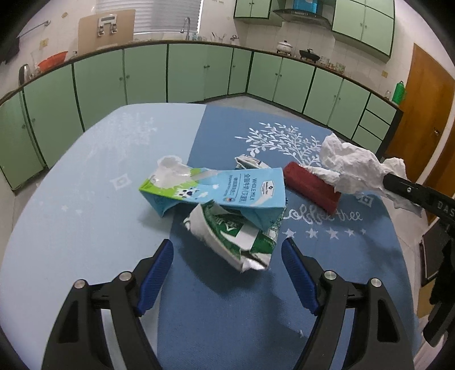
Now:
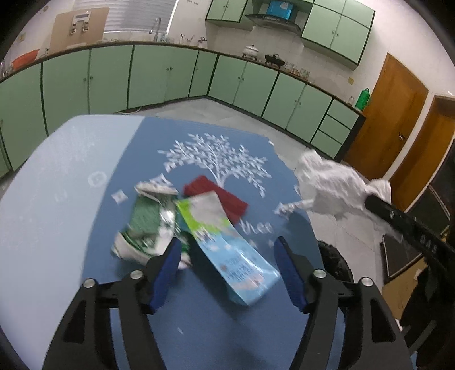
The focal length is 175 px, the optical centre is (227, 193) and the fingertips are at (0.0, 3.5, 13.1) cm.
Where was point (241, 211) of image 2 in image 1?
[336, 199]
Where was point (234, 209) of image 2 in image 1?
[330, 195]
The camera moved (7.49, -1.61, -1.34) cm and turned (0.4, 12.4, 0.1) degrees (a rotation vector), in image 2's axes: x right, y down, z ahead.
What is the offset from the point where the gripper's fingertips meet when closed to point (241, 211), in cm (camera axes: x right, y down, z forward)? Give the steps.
Match in image 1: (336, 199)
Lens distortion: too large to triangulate
Depth by eye ≈ 22.3 cm
Right of the camera = (x - centre x) × depth / focal length = (241 - 227) × 22.3 / 175 = 1.8 cm
Down from the camera = (y - centre y) × depth / focal length = (211 - 193) × 22.3 / 175 = 2.3 cm
From the fingertips = (right, down, depth) - fingertips = (1.8, 2.3, 22.3) - (0.0, 3.5, 13.1) = (1.8, -1.2, 9.2) cm
Between the fingers? no
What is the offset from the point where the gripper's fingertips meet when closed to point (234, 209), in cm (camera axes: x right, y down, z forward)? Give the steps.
Match in image 1: (330, 195)
Lens distortion: too large to triangulate
Depth by eye ≈ 22.3 cm
Right of the camera = (x - centre x) × depth / focal length = (234 - 227) × 22.3 / 175 = 0.9 cm
Down from the camera = (y - centre y) × depth / focal length = (209 - 193) × 22.3 / 175 = 2.0 cm
From the fingertips = (right, down, depth) - fingertips = (0.9, 2.0, 22.3) - (0.0, 3.5, 13.1) = (0.9, -1.5, 9.2) cm
Between the fingers? no
